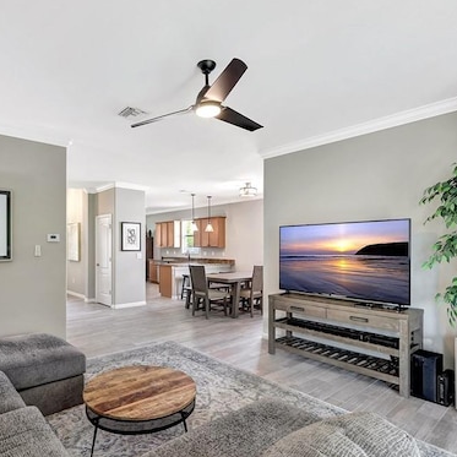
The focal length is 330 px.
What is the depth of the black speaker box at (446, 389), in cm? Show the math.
Edge pixels: (445, 369), (445, 406)
Actual size ≈ 30.6 cm
Size in pixels = 406 − 369 = 37 px
Depth = focal length × actual size ÷ size in pixels = 330 × 30.6 ÷ 37 = 272.9 cm
